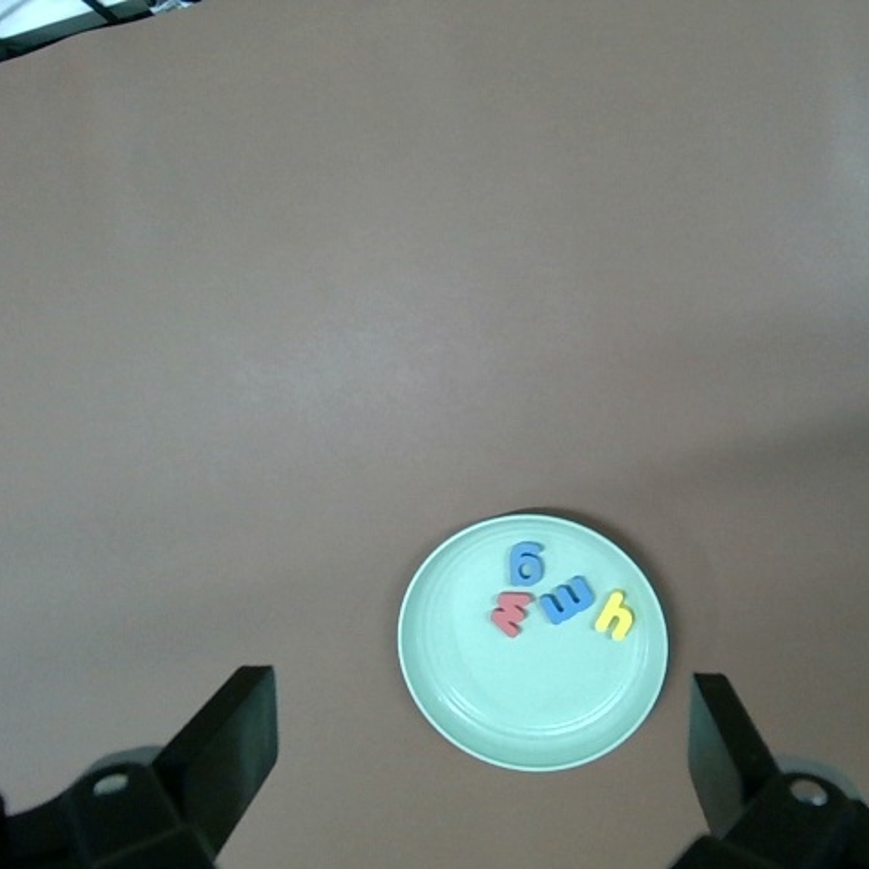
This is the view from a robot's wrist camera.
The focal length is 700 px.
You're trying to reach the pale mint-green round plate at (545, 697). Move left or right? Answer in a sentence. I'm going with right.
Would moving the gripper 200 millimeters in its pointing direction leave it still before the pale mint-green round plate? yes
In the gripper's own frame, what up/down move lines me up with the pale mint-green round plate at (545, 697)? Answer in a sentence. You'd move 170 millimeters down.
